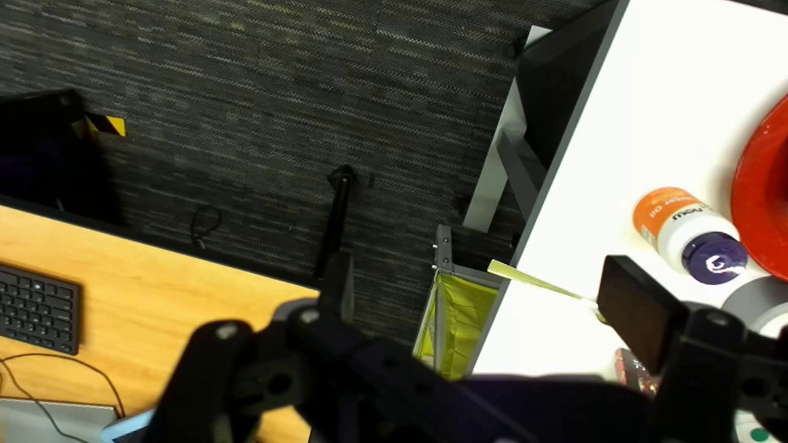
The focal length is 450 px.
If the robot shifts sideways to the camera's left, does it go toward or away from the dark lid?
away from

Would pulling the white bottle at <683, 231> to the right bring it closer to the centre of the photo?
no

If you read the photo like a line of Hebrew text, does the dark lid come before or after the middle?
before

